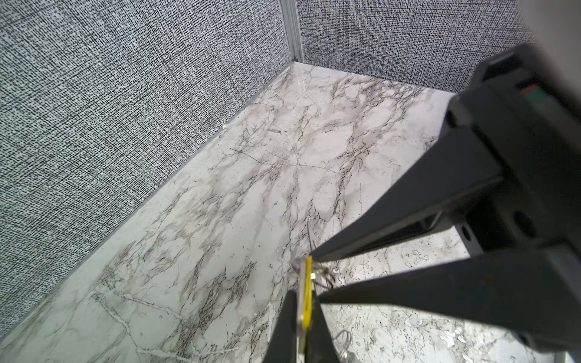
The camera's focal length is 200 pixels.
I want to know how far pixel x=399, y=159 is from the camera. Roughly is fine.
Pixel x=399, y=159 sits about 42 cm away.

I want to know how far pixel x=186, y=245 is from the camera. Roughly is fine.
Pixel x=186, y=245 sits about 40 cm away.

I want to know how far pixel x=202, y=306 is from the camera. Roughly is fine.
Pixel x=202, y=306 sits about 33 cm away.

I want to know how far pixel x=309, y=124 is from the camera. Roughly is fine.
Pixel x=309, y=124 sits about 52 cm away.

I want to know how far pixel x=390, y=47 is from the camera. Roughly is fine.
Pixel x=390, y=47 sits about 57 cm away.

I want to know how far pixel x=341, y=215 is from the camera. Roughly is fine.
Pixel x=341, y=215 sits about 38 cm away.

